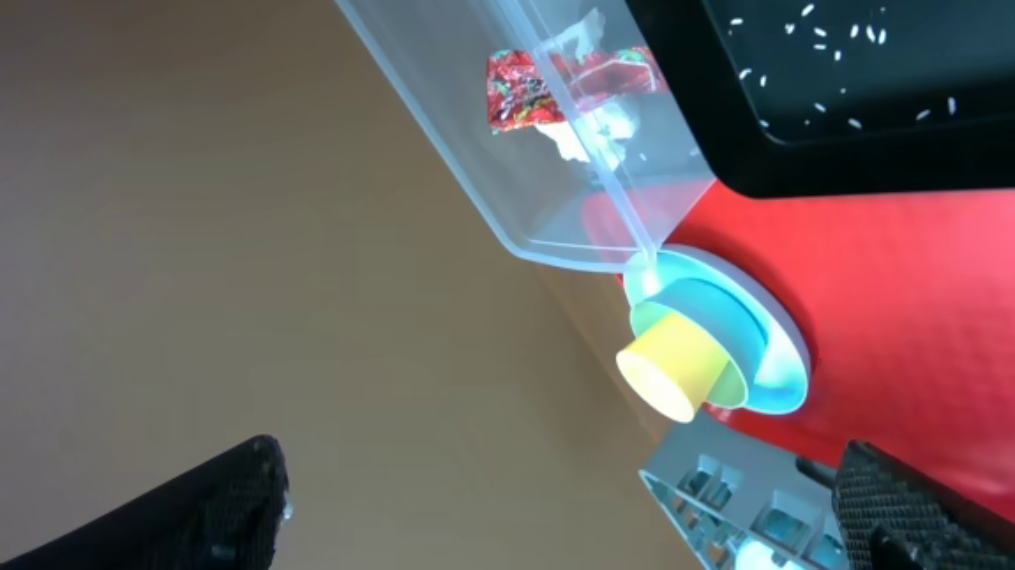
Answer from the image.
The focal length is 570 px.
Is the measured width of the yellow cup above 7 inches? No
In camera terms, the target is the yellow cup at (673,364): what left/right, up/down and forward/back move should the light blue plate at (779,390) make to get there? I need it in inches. Left: 3.7 inches, up: 1.2 inches and back: 1.5 inches
